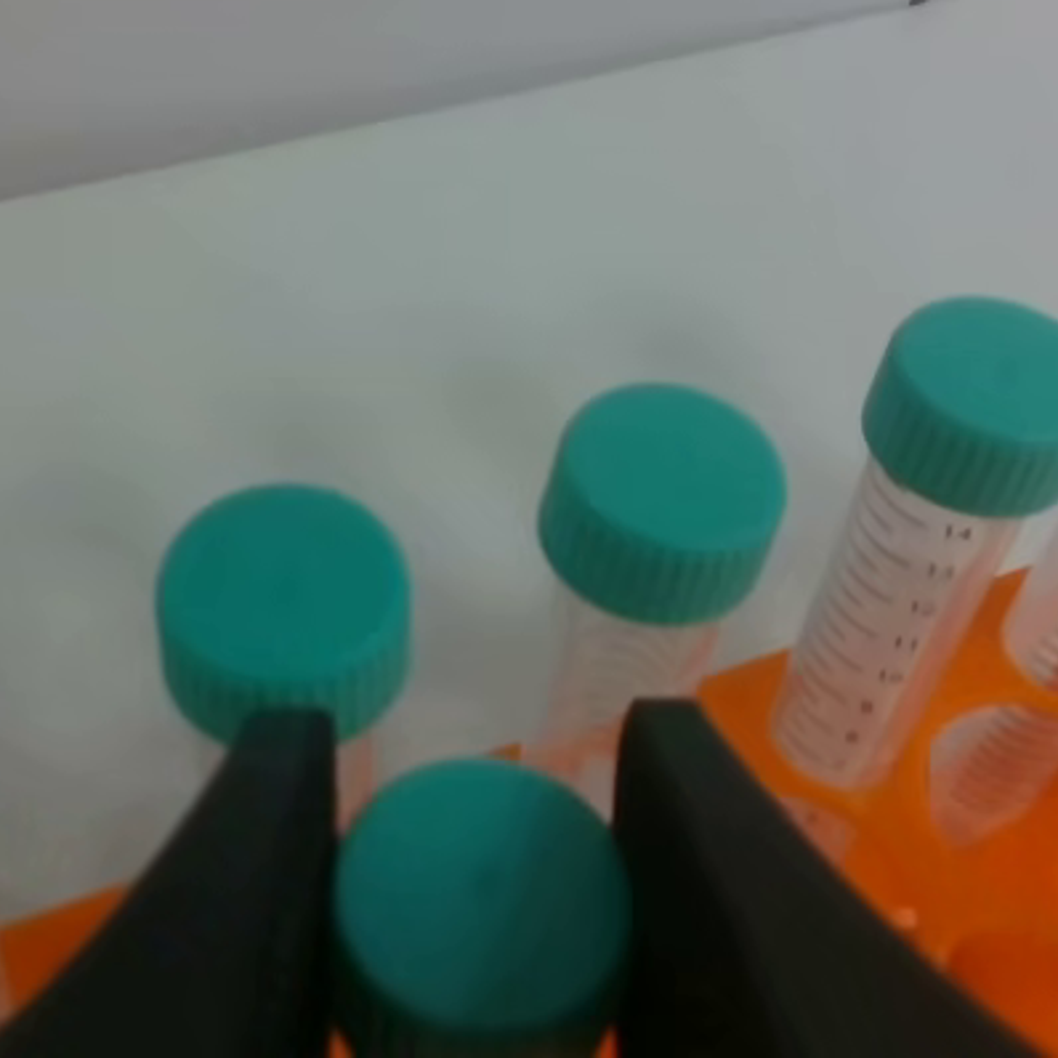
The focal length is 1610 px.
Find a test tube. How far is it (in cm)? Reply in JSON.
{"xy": [479, 899], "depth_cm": 10.4}
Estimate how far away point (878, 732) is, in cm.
18.6
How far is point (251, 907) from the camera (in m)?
0.091
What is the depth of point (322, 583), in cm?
13.0
